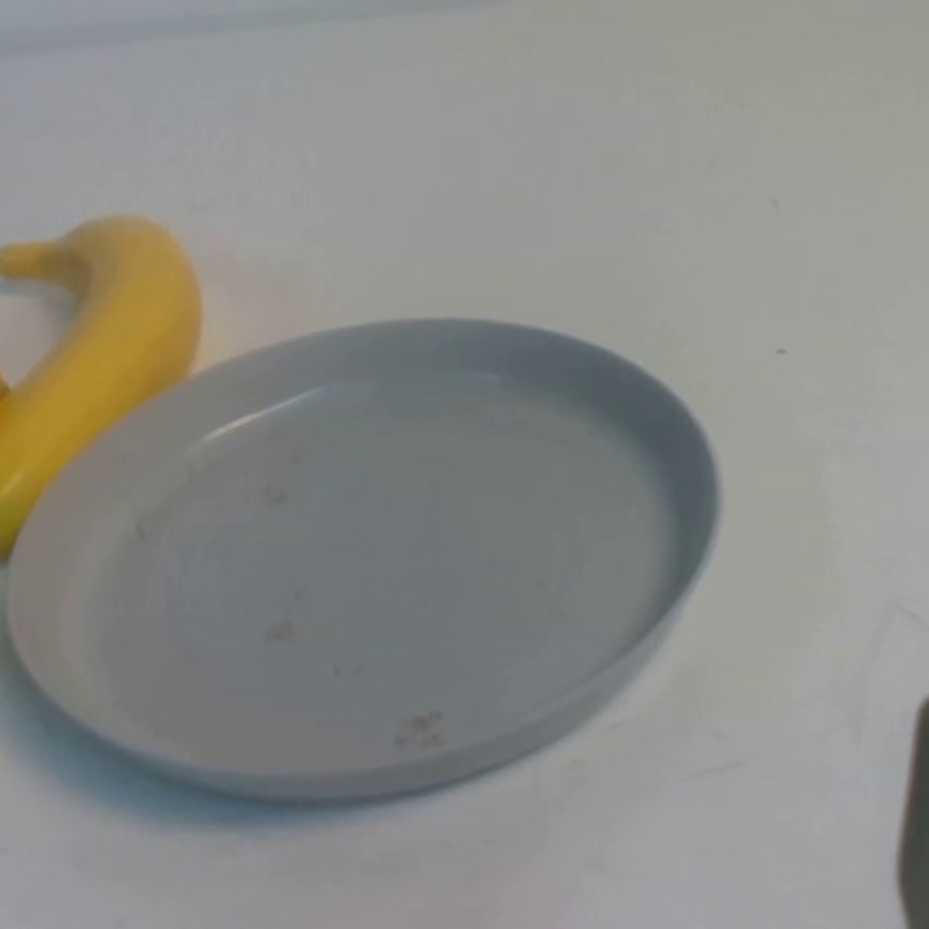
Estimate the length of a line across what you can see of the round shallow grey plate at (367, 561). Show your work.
Actual size ~ 18.7 cm
Edge pixels: (12, 625), (716, 497)
Apparent size = sqrt((716 - 12)**2 + (625 - 497)**2) = 716 px
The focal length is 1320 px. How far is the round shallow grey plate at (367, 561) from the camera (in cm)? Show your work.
Distance from the camera = focal length * actual size / apparent size = 1320 * 18.7 / 716 = 34.5 cm
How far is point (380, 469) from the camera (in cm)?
39.4
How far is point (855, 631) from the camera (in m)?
0.32
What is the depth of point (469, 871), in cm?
28.2
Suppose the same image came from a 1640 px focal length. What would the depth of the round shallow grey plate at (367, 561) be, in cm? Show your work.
Distance from the camera = focal length * actual size / apparent size = 1640 * 18.7 / 716 = 42.8 cm
